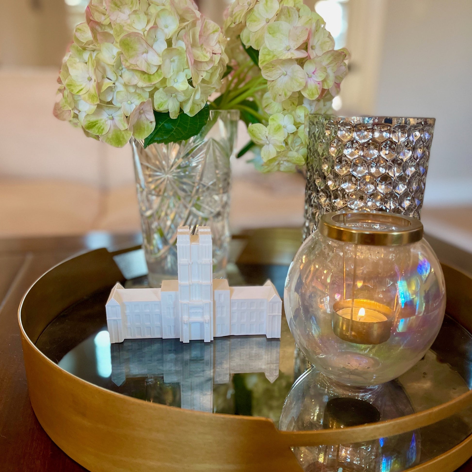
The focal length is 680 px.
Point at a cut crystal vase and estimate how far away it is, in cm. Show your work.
Location: (186, 193)
Endpoints: (158, 285), (210, 111)
Size in the image = sqrt((210 - 158)^2 + (285 - 111)^2) = 182 px
Real size: about 16.0 cm
Distance = focal length * real size / size in the image = 680 * 16.0 / 182 = 59.8 cm
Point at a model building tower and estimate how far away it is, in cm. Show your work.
Location: (194, 301)
Endpoints: (106, 304), (279, 298)
Size in the image = sqrt((279 - 106)^2 + (304 - 298)^2) = 173 px
Real size: about 12.8 cm
Distance = focal length * real size / size in the image = 680 * 12.8 / 173 = 50.3 cm
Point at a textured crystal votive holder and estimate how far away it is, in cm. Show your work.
Location: (366, 165)
Endpoints: (307, 178), (429, 150)
Size in the image = sqrt((429 - 307)^2 + (178 - 150)^2) = 125 px
Real size: about 9.5 cm
Distance = focal length * real size / size in the image = 680 * 9.5 / 125 = 51.7 cm
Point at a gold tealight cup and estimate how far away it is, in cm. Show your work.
Location: (362, 321)
Endpoints: (332, 316), (392, 325)
Size in the image = sqrt((392 - 332)^2 + (325 - 316)^2) = 61 px
Real size: about 3.8 cm
Distance = focal length * real size / size in the image = 680 * 3.8 / 61 = 42.4 cm
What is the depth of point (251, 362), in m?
0.482
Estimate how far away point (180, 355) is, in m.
0.489
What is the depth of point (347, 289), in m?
0.443
